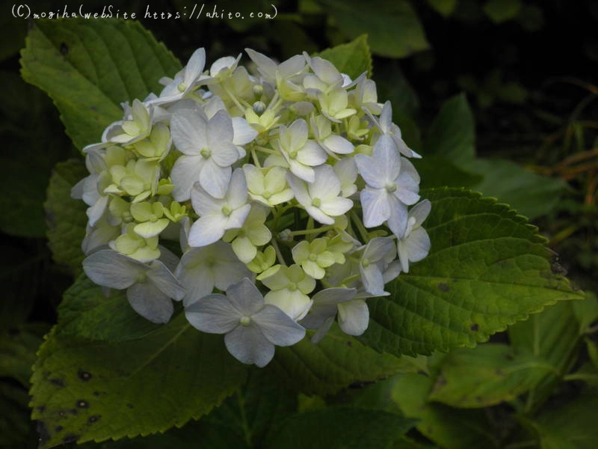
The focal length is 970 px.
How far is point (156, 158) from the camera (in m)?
0.380
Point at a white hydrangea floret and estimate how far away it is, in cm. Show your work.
Location: (246, 322)
Opposite edges: (195, 303), (297, 342)
Size in pixels = √((297 - 195)² + (342 - 303)²) = 109 px
True size ≈ 4.0 cm
Depth = focal length × true size / size in pixels = 970 × 4.0 / 109 = 35.6 cm
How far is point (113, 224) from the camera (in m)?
0.386
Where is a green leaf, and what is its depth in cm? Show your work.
Location: (466, 278)
Opposite edges: (368, 344), (537, 232)
Size in pixels = √((537 - 368)² + (344 - 232)²) = 203 px
True size ≈ 8.4 cm
Depth = focal length × true size / size in pixels = 970 × 8.4 / 203 = 40.1 cm
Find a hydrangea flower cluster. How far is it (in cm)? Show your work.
Location: (254, 201)
Opposite edges: (75, 195), (427, 201)
Size in pixels = √((427 - 75)² + (201 - 195)²) = 352 px
True size ≈ 13.6 cm
Depth = focal length × true size / size in pixels = 970 × 13.6 / 352 = 37.5 cm
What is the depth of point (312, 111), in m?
0.394
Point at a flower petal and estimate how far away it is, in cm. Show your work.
Location: (112, 269)
Opposite edges: (83, 264), (144, 272)
Size in pixels = √((144 - 83)² + (272 - 264)²) = 62 px
True size ≈ 2.4 cm
Depth = focal length × true size / size in pixels = 970 × 2.4 / 62 = 37.5 cm
